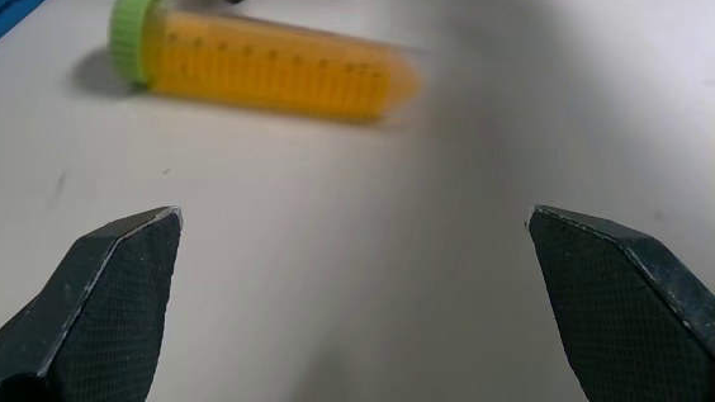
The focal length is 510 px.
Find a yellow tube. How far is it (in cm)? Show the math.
Location: (223, 58)
Endpoints: (111, 32), (406, 98)
Apparent size = √((406 − 111)² + (98 − 32)²) = 302 px
Real size ≈ 11.0 cm
Distance from the camera = focal length × real size ÷ apparent size = 510 × 11.0 ÷ 302 = 18.6 cm
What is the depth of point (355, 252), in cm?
15.3
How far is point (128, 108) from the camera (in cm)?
18.8
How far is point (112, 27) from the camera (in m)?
0.18
